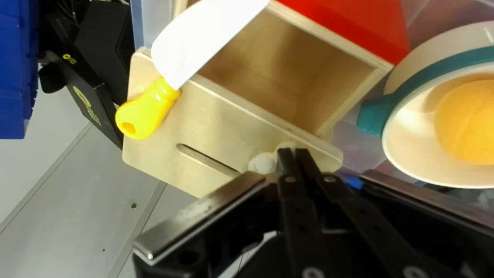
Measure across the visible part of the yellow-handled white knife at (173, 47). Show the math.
Actual size ≈ 2.7 cm
Opposite edges: (159, 34), (199, 69)
Apparent size = √((199 − 159)² + (69 − 34)²) = 53 px
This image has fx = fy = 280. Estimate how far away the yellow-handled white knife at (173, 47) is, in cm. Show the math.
Depth = focal length × actual size ÷ apparent size = 280 × 2.7 ÷ 53 = 14.3 cm
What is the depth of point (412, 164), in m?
0.250
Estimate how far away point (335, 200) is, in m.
0.104
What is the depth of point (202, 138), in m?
0.208
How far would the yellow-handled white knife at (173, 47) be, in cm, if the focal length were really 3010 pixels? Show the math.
Depth = focal length × actual size ÷ apparent size = 3010 × 2.7 ÷ 53 = 153.3 cm
